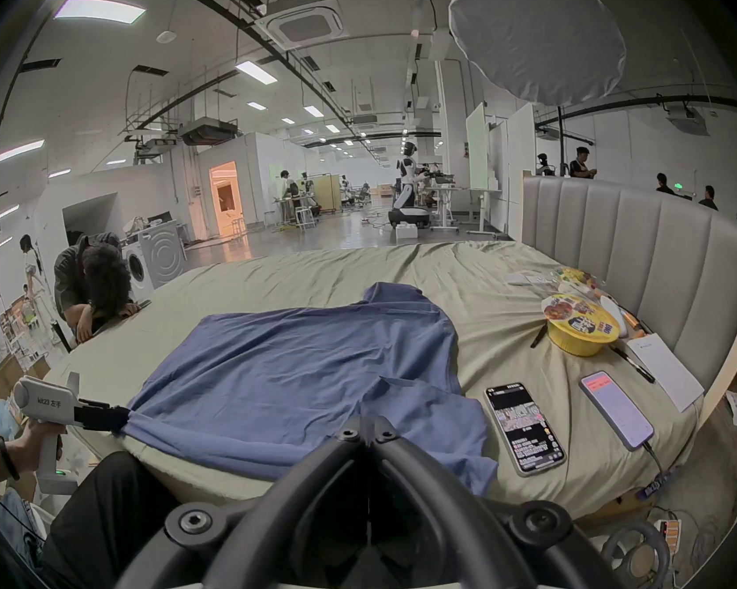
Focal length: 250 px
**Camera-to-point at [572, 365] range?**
349 millimeters

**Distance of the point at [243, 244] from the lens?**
4989 millimeters

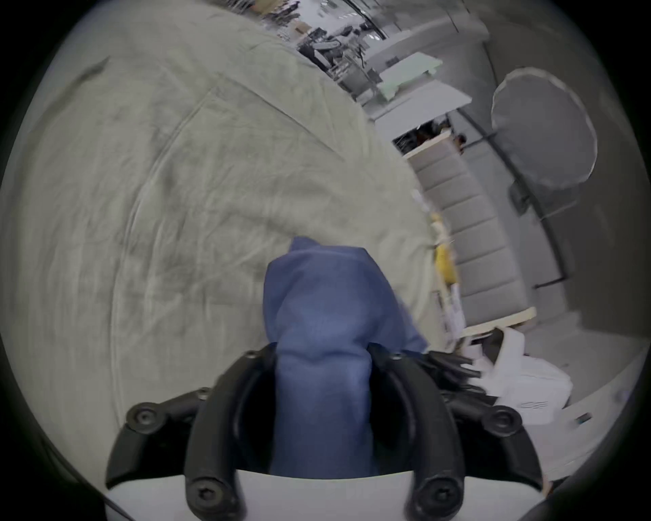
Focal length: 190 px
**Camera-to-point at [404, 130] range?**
2169 millimeters

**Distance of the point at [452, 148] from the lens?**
880 millimeters

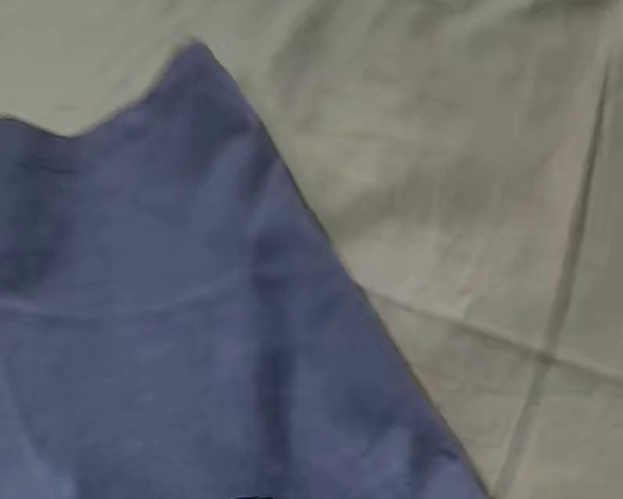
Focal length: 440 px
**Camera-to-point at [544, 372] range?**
98 millimeters

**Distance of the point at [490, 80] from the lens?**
150 millimeters

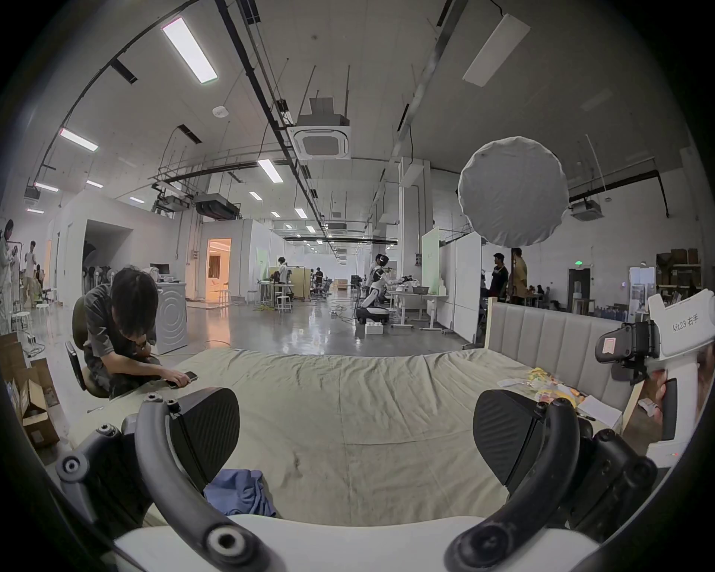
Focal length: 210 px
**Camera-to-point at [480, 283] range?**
2761 millimeters

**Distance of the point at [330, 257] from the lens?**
7510 millimeters

